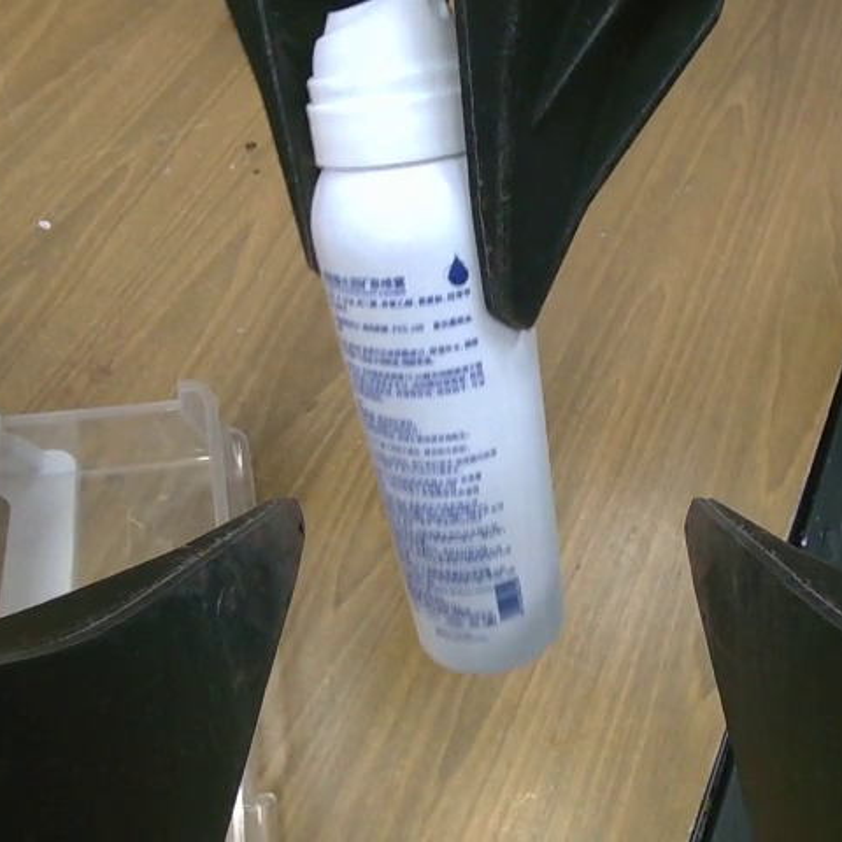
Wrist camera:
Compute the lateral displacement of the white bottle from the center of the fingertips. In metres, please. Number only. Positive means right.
-0.009
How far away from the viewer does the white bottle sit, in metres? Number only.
0.137
